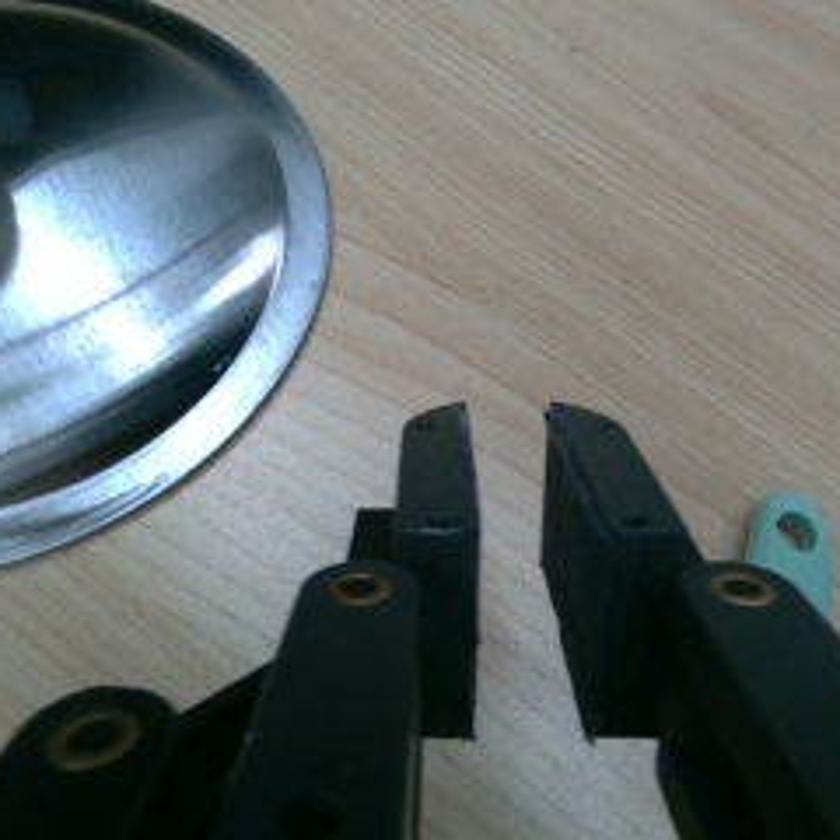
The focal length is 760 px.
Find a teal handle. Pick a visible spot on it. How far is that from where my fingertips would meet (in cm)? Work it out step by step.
Where the fingertips would meet: pixel (503, 463), depth ≈ 11.2 cm
Teal handle: pixel (785, 533), depth ≈ 14.9 cm
Forward = object depth - fingertip depth = 14.9 - 11.2 = 3.7 cm
Right of the fingertips ≈ 5.8 cm
Down from the fingertips ≈ 1.6 cm
Straight-line distance = √(forward² + right² + down²) = √(3.7² + 5.8² + 1.6²) = 7.1 cm
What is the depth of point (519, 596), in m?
0.139
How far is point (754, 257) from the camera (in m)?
0.178
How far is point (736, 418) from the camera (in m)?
0.160
